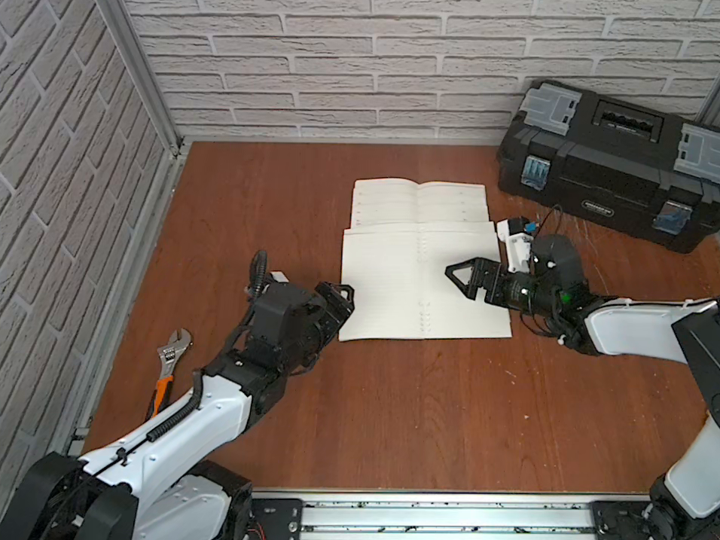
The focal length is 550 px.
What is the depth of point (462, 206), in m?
1.099
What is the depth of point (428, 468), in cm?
81.0
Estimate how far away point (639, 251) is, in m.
1.061
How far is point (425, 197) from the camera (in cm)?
113.2
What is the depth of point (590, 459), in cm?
81.9
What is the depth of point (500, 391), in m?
0.891
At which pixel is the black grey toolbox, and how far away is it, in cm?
(653, 177), 95.7 cm
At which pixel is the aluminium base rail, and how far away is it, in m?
(568, 522), 0.771 m
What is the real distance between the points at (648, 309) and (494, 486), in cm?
38.1
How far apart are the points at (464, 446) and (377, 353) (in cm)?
20.2
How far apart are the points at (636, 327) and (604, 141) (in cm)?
46.9
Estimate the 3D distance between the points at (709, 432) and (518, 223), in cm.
39.4
